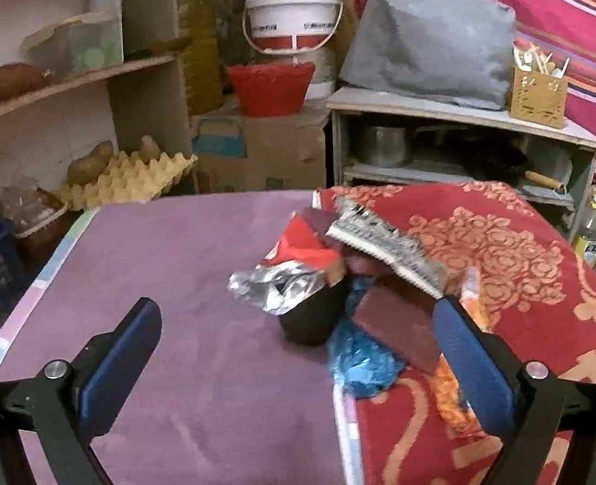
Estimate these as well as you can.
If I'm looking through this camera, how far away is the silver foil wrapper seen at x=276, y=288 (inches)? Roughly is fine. Approx. 8 in.
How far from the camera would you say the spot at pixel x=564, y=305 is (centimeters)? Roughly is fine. Approx. 26 cm.
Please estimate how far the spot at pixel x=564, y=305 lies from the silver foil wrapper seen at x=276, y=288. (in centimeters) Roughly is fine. Approx. 30 cm.
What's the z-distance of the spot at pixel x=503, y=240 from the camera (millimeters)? Approx. 367 mm.
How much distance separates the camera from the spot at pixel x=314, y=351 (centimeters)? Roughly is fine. Approx. 26 cm.
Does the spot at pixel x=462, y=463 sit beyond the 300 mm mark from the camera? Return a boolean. False
